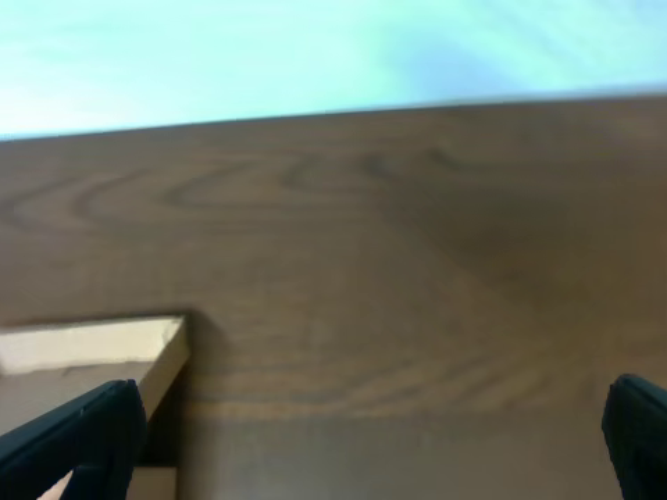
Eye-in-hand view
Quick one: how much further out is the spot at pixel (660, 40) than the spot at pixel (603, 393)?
0.069 metres
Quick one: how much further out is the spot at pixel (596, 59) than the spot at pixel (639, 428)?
0.397 metres
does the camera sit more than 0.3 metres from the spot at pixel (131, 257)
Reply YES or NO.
YES
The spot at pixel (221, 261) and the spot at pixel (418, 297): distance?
0.209 metres
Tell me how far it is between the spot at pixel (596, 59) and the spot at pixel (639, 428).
0.523 metres
